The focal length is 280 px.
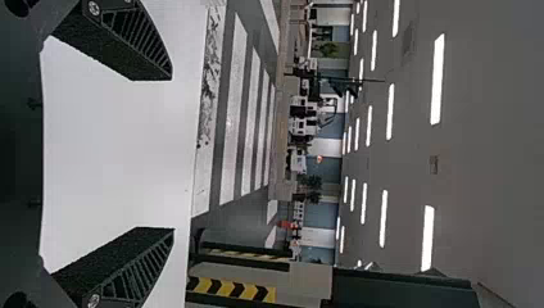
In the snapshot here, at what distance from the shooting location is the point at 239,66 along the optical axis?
11.426 feet

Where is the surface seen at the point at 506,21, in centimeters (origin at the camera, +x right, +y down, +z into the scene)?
(216.4, -124.2, 260.6)

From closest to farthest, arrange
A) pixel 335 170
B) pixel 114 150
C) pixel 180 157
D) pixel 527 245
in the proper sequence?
pixel 114 150, pixel 180 157, pixel 527 245, pixel 335 170

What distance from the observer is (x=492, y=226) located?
255.5 cm

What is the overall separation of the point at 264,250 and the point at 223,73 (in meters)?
1.834

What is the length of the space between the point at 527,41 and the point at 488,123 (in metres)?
0.768

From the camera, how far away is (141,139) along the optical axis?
1.441ft

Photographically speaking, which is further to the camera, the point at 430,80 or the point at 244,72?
the point at 430,80

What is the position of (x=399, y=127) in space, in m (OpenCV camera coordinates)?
(2.476, -0.506, 5.585)

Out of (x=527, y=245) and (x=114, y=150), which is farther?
(x=527, y=245)

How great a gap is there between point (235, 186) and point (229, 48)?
1.734 meters

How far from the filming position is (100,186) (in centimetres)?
36.0

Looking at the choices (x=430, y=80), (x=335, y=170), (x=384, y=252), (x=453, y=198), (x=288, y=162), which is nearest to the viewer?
(x=453, y=198)

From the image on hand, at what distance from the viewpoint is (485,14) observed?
9.673 feet

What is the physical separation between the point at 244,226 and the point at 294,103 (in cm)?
557.3

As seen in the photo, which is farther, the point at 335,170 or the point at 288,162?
the point at 335,170

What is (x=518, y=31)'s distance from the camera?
242.2 centimetres

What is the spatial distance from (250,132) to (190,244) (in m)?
2.306

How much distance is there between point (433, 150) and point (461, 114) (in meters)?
0.833

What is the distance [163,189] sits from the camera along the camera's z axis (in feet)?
1.679

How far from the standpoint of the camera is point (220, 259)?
2226mm

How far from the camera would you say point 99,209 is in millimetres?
361

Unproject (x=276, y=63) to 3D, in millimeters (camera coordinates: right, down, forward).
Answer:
(2, -2040, 6356)
